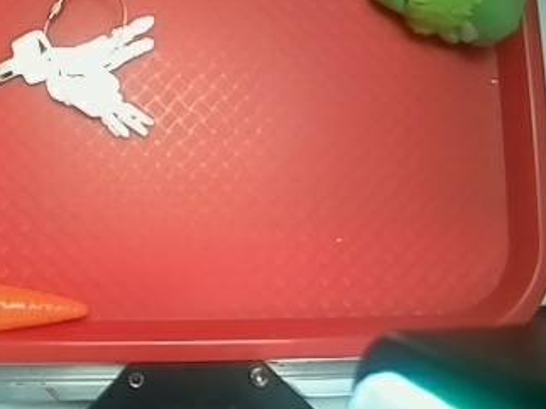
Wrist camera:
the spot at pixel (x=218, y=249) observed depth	29.2 cm
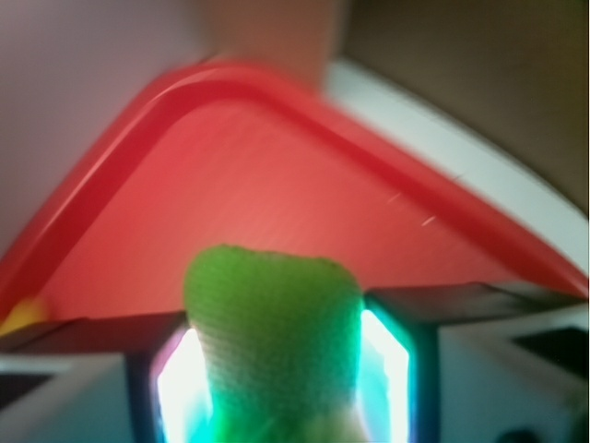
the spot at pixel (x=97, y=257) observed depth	15.7 cm
